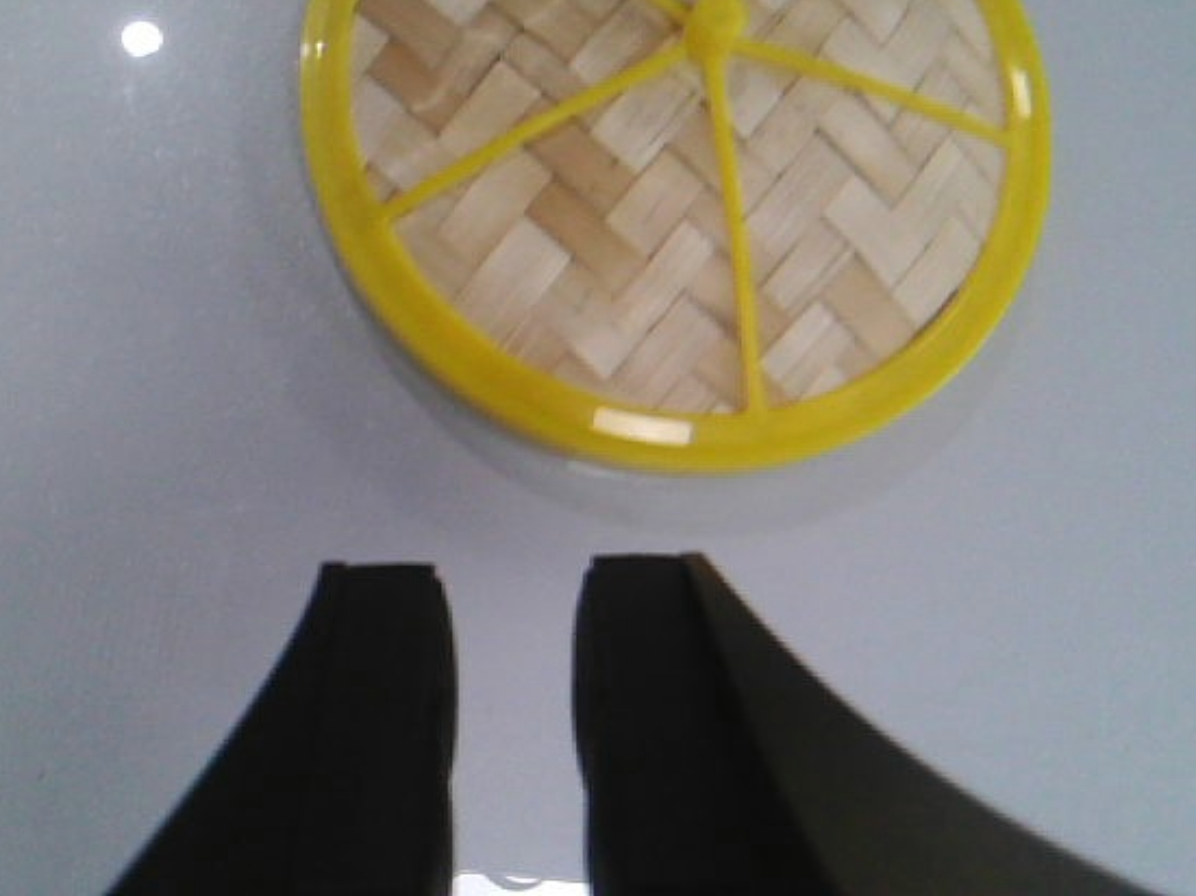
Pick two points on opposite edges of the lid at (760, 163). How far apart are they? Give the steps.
Real size ≈ 21.4 cm
Endpoints: (307, 163), (1049, 163)
Size in pixels = 1049 - 307 = 742 px
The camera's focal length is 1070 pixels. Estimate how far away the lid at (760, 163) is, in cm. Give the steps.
Depth = focal length × real size / size in pixels = 1070 × 21.4 / 742 = 30.9 cm
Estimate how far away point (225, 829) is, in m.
0.075
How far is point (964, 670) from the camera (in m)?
0.295
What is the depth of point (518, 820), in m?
0.271
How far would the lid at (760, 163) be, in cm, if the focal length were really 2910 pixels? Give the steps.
Depth = focal length × real size / size in pixels = 2910 × 21.4 / 742 = 83.9 cm
